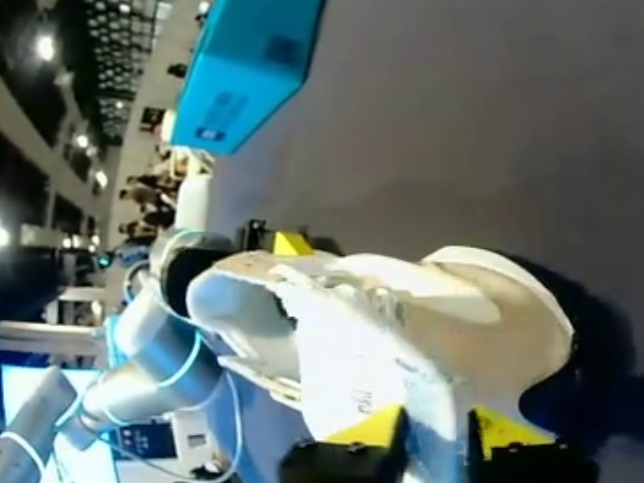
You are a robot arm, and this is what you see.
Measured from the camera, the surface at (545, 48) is 6.2 inches away.
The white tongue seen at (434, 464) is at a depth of 3.6 inches.
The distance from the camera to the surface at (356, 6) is 14.6 inches.
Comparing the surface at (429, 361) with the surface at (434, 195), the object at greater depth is the surface at (434, 195).
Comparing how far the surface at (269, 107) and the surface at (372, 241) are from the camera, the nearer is the surface at (372, 241).
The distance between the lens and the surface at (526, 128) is 6.6 inches.
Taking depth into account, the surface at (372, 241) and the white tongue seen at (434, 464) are 7.9 inches apart.
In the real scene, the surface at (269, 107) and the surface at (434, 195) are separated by 15.0 inches, point to point.
